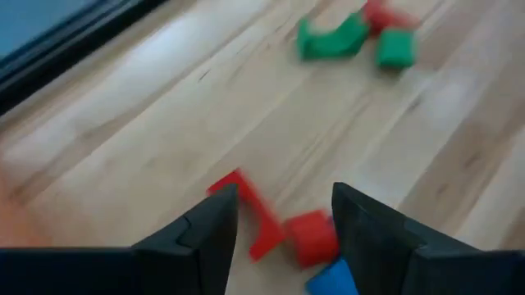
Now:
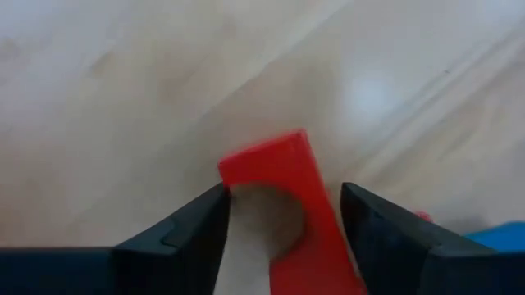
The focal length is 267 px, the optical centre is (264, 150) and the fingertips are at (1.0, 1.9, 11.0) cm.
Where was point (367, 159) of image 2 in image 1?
[282, 190]
